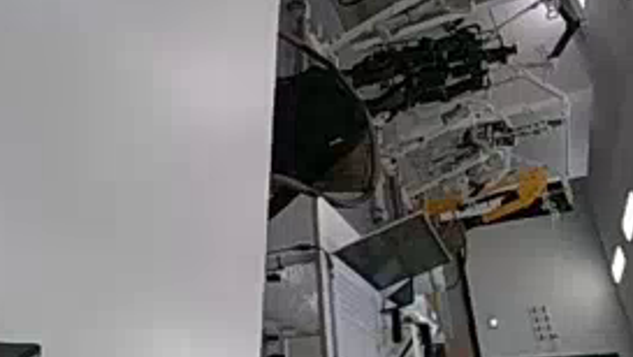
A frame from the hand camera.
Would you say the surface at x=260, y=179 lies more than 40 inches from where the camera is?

no

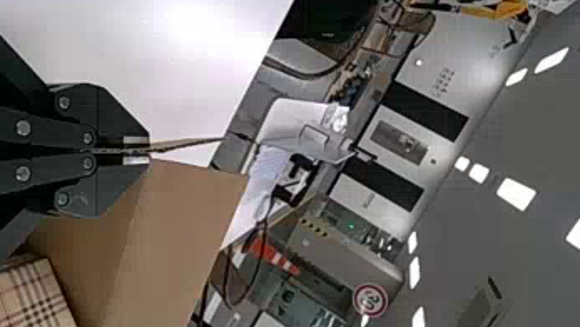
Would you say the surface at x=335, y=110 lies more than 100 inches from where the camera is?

no

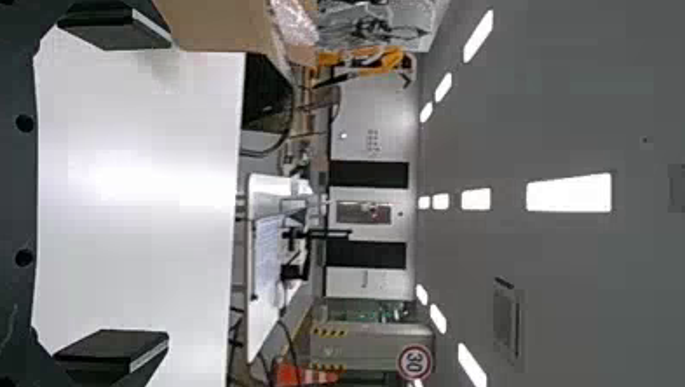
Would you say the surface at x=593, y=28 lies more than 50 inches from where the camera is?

yes

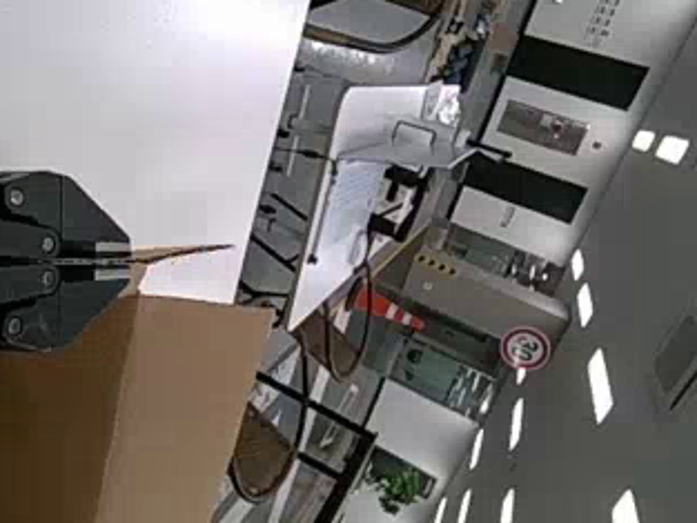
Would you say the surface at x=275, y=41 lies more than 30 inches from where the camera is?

no

